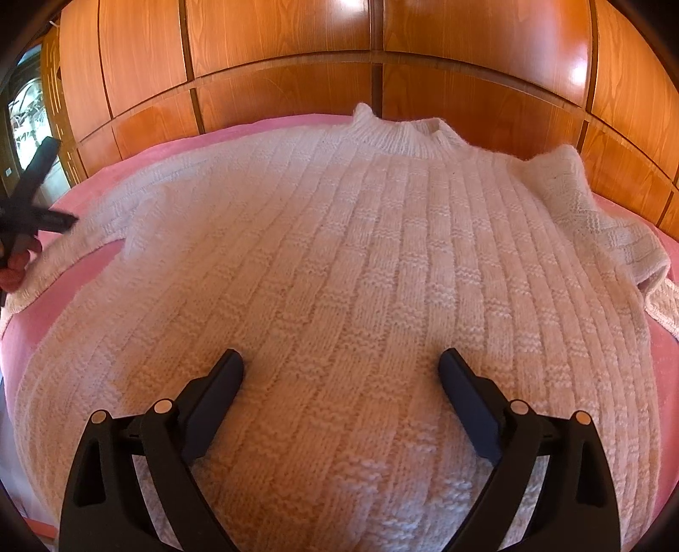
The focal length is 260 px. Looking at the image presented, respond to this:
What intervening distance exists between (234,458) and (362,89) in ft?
1.564

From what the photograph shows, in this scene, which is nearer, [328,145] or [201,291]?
[201,291]

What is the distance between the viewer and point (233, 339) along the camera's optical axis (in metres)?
0.121

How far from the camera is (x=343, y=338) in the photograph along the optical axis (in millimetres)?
120

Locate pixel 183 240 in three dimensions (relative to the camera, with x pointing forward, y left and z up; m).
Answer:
(0.178, 0.120, 0.034)

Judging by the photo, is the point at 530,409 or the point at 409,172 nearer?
the point at 530,409

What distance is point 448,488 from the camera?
0.070 m

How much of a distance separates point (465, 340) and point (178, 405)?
0.123m

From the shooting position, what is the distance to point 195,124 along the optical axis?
0.448 metres

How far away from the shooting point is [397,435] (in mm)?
87

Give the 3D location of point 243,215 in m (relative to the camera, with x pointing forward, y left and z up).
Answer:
(0.194, 0.074, 0.054)

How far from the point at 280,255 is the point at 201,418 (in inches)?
4.26

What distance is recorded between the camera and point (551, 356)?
0.324ft

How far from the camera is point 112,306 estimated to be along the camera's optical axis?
13.5 centimetres

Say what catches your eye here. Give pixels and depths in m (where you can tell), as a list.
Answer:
- window (29, 115)
- pink bed cover (85, 271)
- cream knitted sweater (360, 254): 0.157 m

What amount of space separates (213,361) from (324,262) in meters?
0.082

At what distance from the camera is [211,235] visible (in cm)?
18.0

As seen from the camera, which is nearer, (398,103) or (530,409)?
(530,409)
